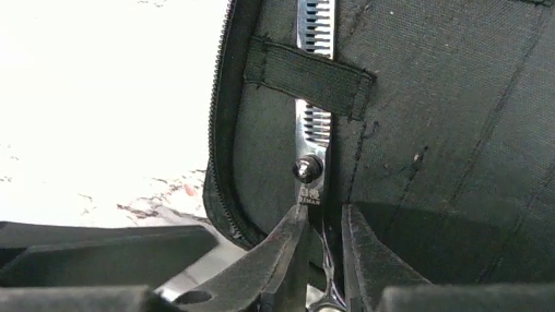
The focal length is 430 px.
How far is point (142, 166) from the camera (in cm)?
20.5
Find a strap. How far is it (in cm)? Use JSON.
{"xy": [333, 86], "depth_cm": 13.8}
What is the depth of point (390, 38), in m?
0.128
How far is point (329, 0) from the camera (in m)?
0.130
